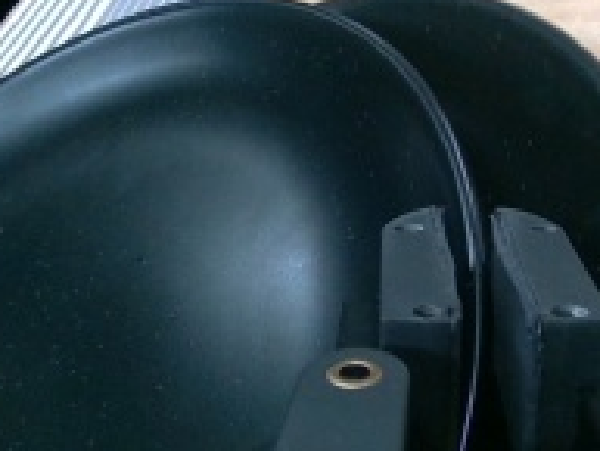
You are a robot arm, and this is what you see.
* **farther item, pixel [228, 181] vs pixel [82, 17]:** pixel [82, 17]
* **pixel [396, 213] vs pixel [312, 228] closest:** pixel [396, 213]
* **pixel [387, 104] camera depth (centimeters):** 15.0
* **sensor-to-pixel [4, 349] distance (centimeters):** 19.8
* **camera range to pixel [259, 321] (centimeters):** 16.3
